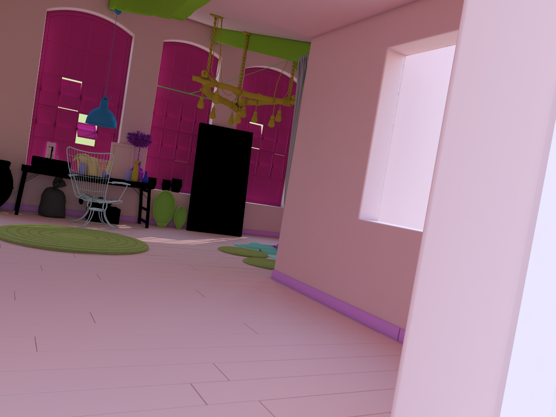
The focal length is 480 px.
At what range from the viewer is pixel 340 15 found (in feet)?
16.1

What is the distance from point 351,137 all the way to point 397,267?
1470 mm

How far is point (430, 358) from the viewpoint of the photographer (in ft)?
3.10

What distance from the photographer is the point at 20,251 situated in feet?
16.8

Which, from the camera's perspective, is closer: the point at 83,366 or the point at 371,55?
the point at 83,366

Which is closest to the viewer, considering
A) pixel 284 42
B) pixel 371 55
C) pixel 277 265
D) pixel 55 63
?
pixel 371 55

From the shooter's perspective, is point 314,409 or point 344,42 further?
point 344,42

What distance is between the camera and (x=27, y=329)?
2916 mm

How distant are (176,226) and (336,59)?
17.8 ft

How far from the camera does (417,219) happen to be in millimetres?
5110

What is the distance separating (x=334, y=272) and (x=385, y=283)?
2.44 ft

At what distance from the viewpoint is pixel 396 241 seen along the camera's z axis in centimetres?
415

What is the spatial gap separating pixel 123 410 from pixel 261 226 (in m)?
8.73

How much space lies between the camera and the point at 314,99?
18.2ft

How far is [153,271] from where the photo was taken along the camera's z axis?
516 cm

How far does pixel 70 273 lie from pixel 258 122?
692 cm

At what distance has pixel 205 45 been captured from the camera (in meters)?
9.72

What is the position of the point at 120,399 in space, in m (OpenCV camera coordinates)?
(-0.73, 0.86, 2.23)

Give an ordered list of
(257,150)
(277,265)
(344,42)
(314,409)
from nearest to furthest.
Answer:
1. (314,409)
2. (344,42)
3. (277,265)
4. (257,150)

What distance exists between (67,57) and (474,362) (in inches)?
371

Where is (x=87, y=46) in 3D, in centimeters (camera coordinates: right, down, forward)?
(-351, -309, 887)

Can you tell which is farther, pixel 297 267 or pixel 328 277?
pixel 297 267

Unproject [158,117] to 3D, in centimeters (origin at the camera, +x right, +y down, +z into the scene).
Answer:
(-239, -194, 966)
